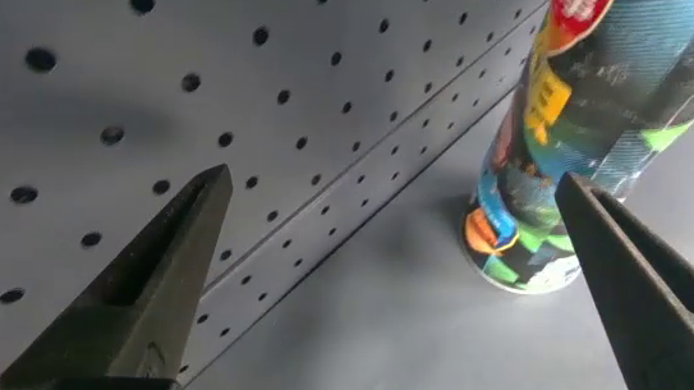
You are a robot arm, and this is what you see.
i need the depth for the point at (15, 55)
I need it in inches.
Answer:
3.3
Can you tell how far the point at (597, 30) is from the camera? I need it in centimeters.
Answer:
9.7
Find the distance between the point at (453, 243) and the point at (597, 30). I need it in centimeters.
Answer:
14.9
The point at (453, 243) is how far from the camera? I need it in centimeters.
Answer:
23.0
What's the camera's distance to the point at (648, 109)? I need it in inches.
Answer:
4.0
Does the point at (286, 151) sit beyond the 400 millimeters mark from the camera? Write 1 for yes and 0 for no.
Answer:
0
